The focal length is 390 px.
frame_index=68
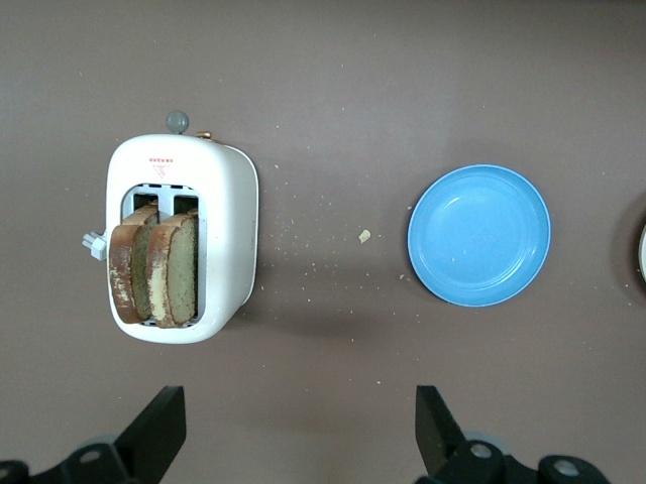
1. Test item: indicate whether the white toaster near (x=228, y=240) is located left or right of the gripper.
left
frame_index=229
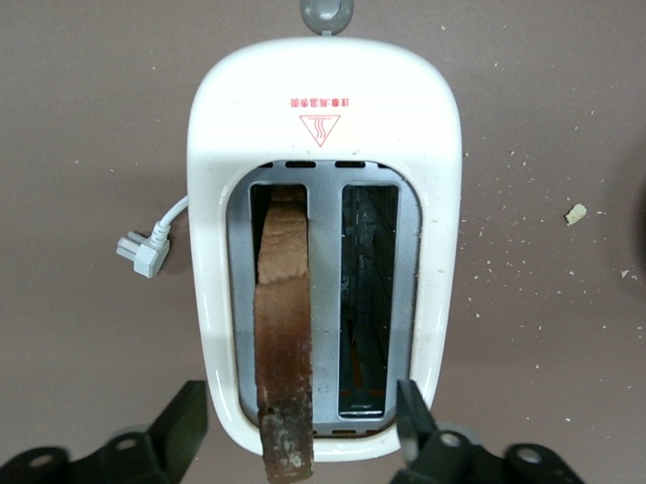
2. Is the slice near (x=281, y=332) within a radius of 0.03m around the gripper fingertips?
nope
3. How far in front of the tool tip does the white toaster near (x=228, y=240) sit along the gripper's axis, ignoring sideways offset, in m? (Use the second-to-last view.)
around 0.252m
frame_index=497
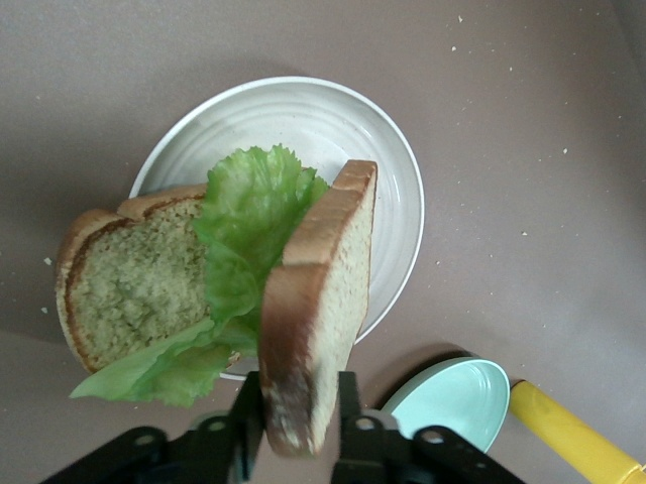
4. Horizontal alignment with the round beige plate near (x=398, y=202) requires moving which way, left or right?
right
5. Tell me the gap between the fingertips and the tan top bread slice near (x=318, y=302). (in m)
around 0.065m
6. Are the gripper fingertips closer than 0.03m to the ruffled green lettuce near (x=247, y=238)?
nope
